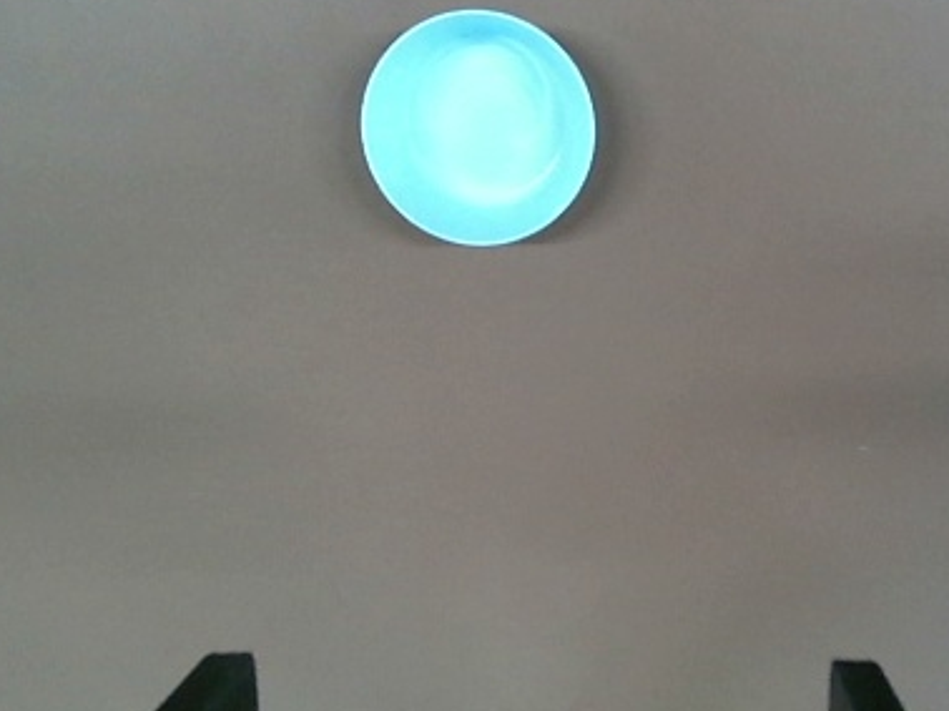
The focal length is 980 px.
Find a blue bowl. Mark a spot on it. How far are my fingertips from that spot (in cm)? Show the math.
Where the fingertips would meet: at (552, 681), depth ≈ 16.4 cm
Blue bowl: at (475, 129), depth ≈ 54.0 cm
Forward = object depth - fingertip depth = 54.0 - 16.4 = 37.6 cm
Right of the fingertips ≈ -6.7 cm
Down from the fingertips ≈ -17.0 cm
Distance = √(forward² + right² + down²) = √(37.6² + (-6.7)² + (-17.0)²) = 41.8 cm
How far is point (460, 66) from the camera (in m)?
0.529
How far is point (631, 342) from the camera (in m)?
0.582
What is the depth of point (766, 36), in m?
0.529
